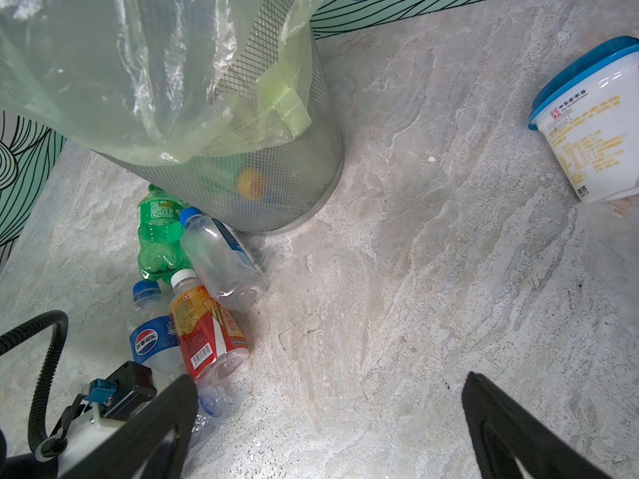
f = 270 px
(1) Determine the left-right offset of the blue plug @ (100, 391) from the fingertips. (Unit: m) Return JSON. Use signs: + is left.
Solution: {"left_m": 0.19}
(2) How far ahead of your fingertips is the blue plug @ (100, 391), counting only the way the gripper faces? (Unit: m) Return JSON.
Solution: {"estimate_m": 0.09}
(3) Find how much the blue plug @ (100, 391) is above or below the end effector axis, per the wrist camera. (Unit: m) Return JSON. Count up as positive.
Solution: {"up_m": -0.12}
